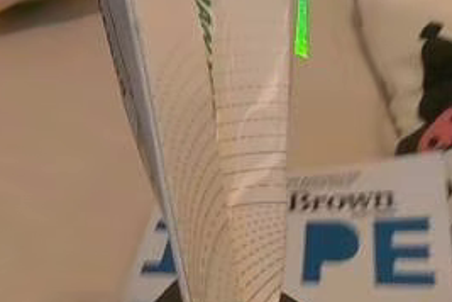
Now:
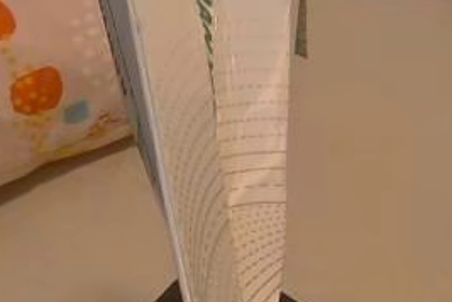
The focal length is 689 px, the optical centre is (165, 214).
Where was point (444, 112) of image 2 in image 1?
[322, 32]
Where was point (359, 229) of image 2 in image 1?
hidden
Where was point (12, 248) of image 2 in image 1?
out of view
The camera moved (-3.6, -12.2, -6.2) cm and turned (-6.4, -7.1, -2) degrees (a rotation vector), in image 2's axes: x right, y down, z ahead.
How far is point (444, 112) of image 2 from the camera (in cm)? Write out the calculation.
In image 1: (322, 32)
Lens distortion: small
With the camera's turn undone = (322, 32) rotated by (6.4, 7.1, 2) degrees = (431, -55)
Parallax in y = -55 - 112 = -167 px
Pixels from centre = -55 - 214 = -269 px
Depth = (focal length * move down - pixels from centre * move ahead) / parallax = (689 * (-12.2) - (-269) * (-6.2)) / (-167) = (-8405.8 - 1667.8) / (-167) = -10073.6 / (-167) = 60.3 cm
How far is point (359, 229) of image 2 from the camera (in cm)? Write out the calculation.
In image 1: hidden, so can't triangulate
Depth ≈ 49.2 cm
